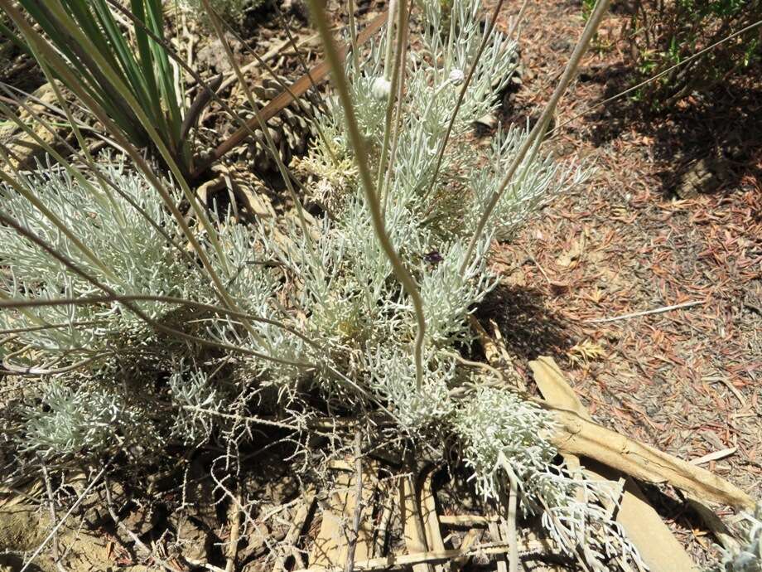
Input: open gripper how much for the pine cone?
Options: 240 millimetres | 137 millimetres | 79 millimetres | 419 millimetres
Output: 79 millimetres
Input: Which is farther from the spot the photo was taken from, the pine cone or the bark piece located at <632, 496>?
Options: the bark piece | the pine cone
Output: the pine cone
